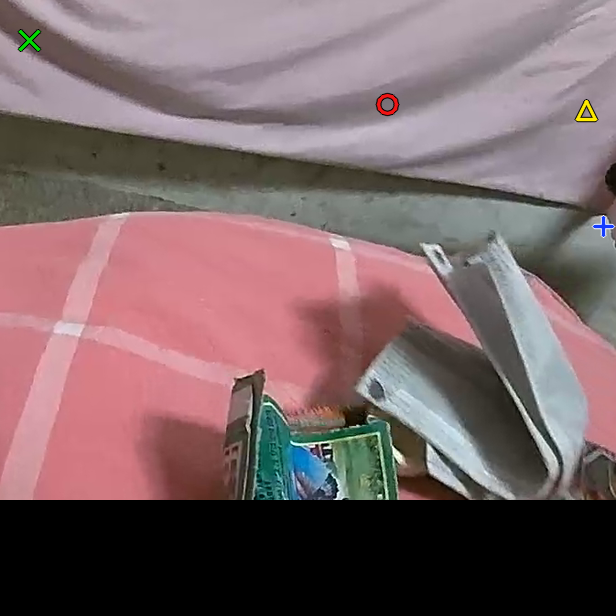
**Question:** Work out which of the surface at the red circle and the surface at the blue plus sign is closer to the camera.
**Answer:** the surface at the red circle

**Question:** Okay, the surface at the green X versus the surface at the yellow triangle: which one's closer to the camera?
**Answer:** the surface at the green X

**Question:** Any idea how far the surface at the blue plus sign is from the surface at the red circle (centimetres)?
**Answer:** approx. 60.4 cm

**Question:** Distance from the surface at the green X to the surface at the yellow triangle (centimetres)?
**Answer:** approx. 100.5 cm

